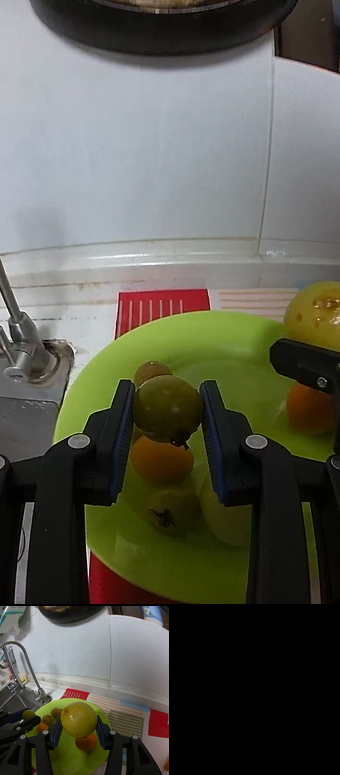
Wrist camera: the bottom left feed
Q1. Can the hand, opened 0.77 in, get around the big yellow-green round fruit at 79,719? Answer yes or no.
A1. no

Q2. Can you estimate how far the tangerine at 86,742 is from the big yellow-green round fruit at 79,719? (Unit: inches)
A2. 2.7 in

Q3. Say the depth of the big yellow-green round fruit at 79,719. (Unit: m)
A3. 0.088 m or so.

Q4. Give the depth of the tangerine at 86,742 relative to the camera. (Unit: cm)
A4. 12.4 cm.

